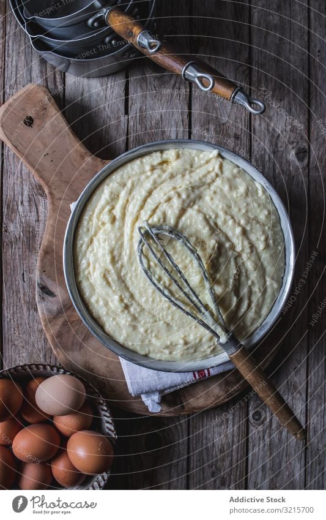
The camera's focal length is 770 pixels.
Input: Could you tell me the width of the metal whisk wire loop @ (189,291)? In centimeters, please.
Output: 5.6 centimeters.
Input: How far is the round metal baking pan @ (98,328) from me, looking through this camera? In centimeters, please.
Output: 85.2 centimeters.
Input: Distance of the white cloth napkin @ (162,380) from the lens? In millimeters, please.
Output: 883 millimeters.
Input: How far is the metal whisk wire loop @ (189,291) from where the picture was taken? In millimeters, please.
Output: 835 millimeters.
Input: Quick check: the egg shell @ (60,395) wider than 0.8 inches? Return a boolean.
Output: True
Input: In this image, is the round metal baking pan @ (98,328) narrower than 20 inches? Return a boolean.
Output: True
